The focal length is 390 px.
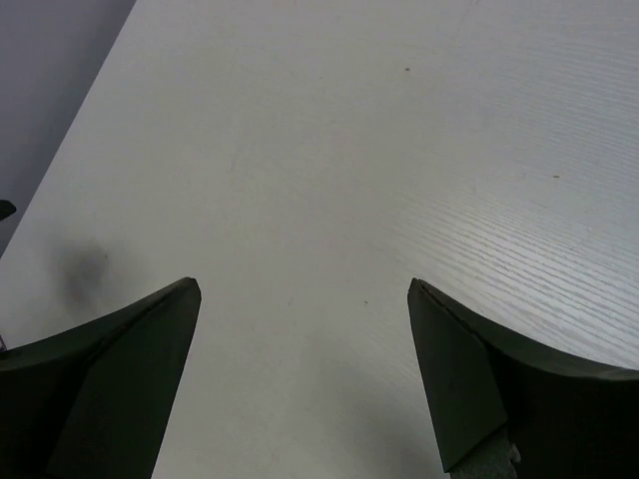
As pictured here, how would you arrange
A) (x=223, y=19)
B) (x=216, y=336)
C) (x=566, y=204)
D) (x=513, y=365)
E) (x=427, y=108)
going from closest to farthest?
(x=513, y=365)
(x=566, y=204)
(x=427, y=108)
(x=216, y=336)
(x=223, y=19)

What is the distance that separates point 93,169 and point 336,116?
1.272 feet

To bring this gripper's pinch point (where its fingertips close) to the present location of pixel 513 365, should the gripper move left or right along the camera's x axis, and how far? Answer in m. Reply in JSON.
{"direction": "right", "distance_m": 0.042}

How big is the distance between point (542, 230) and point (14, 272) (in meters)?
0.70

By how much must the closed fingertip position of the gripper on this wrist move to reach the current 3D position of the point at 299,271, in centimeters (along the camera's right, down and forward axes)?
(-1.2, 0.6, 19.0)

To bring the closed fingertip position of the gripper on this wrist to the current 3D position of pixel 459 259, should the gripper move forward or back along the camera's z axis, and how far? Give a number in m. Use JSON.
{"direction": "forward", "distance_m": 0.126}

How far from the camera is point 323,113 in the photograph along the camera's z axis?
0.37 m

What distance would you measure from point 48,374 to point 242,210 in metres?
0.33

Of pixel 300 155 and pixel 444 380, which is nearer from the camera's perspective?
pixel 444 380

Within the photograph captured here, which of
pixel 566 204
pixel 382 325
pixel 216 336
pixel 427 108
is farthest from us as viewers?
pixel 216 336

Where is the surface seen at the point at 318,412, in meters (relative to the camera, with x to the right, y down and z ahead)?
(-0.001, 0.129, 0.301)

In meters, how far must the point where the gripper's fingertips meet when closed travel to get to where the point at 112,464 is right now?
0.08

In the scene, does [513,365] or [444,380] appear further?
[444,380]

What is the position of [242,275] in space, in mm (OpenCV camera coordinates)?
(-73, 29, 369)

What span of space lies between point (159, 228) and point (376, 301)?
279mm

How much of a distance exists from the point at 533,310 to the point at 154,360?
22.8 cm

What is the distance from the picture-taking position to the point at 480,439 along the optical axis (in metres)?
0.09

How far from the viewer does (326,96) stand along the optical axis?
0.37 meters

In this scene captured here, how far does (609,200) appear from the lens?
0.787ft

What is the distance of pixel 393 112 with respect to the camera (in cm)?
33.0

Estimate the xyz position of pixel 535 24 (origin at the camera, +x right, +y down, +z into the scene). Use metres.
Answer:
(0.161, -0.165, 0.288)

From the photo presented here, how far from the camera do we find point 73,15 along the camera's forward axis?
58.6 centimetres

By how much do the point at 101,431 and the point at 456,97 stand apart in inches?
12.30

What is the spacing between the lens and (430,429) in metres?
0.26

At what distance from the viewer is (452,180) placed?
0.956ft

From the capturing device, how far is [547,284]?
245 millimetres

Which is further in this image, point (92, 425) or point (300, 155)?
point (300, 155)
